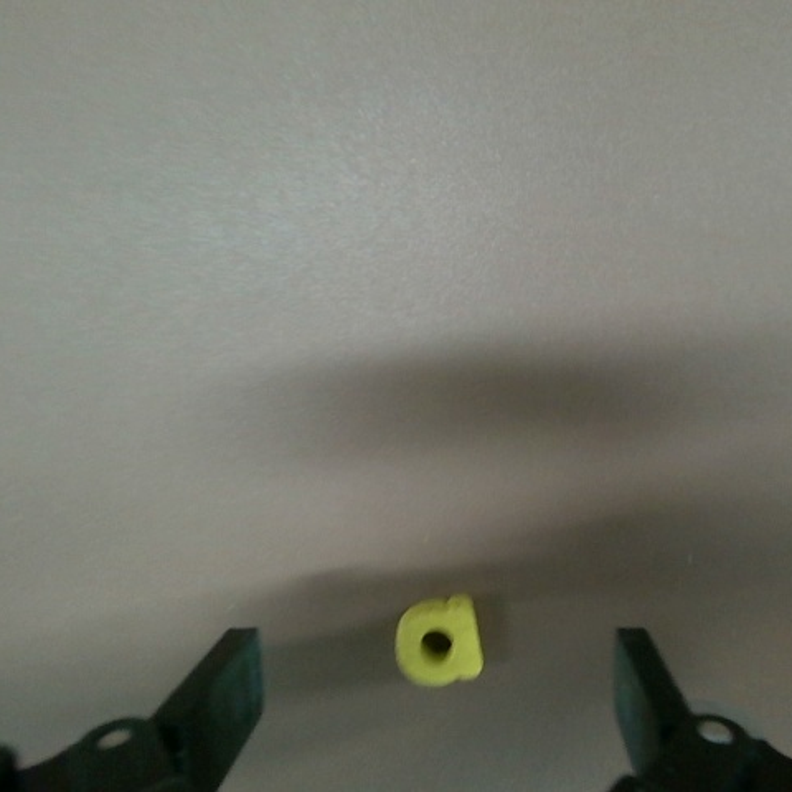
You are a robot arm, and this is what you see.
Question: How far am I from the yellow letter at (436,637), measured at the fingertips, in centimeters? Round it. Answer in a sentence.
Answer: The gap from the gripper tips to the yellow letter at (436,637) is around 4 centimeters.

